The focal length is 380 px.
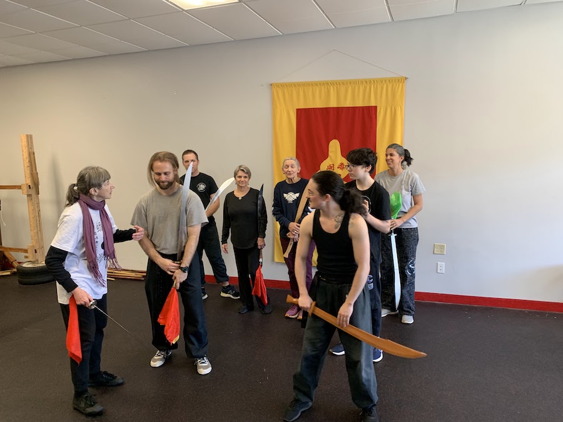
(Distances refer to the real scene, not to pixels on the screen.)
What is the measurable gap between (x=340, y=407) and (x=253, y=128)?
3115 mm

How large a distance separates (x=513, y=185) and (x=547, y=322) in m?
1.28

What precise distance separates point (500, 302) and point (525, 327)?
47 cm

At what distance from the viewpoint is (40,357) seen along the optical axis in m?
2.96

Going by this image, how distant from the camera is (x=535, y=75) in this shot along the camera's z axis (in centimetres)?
352

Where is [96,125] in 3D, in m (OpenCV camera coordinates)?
(-2.50, -1.16, 5.13)

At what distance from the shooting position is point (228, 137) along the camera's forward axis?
4535 millimetres

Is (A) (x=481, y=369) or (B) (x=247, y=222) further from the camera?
(B) (x=247, y=222)

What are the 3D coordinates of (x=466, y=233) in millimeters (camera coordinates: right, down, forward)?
(1861, 227, 3822)

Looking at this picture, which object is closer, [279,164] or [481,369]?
[481,369]

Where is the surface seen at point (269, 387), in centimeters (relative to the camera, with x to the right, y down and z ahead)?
(-8, 116, 249)

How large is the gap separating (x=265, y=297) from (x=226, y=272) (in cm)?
111

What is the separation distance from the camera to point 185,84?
182 inches

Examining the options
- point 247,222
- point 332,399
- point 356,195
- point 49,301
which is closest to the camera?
point 356,195

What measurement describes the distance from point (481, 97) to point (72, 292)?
3790mm

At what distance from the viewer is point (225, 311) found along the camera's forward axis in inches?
151

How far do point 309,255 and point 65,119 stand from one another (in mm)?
4102

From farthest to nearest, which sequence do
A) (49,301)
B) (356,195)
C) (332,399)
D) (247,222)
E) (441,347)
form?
(49,301), (247,222), (441,347), (332,399), (356,195)

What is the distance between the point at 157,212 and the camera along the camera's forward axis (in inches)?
97.9

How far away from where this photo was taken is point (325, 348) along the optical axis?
6.82ft

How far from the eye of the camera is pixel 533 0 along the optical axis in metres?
3.31

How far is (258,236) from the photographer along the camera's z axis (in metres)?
3.62

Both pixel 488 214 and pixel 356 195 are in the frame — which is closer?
pixel 356 195
